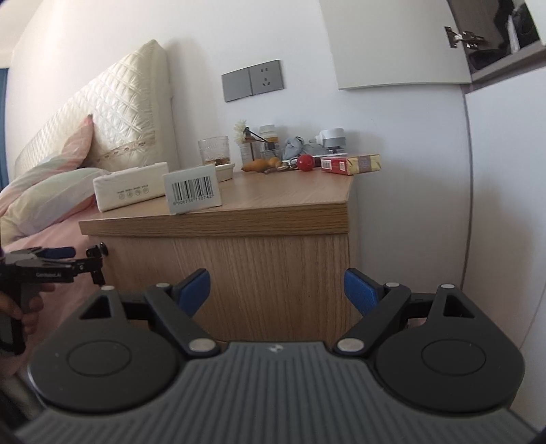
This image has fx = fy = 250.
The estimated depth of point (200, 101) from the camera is 0.68 m.
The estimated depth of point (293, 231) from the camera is 0.20 m.
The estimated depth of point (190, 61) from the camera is 0.65 m.
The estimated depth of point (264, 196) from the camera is 0.25 m.
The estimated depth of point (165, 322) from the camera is 0.06 m.
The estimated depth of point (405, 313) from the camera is 0.08 m.
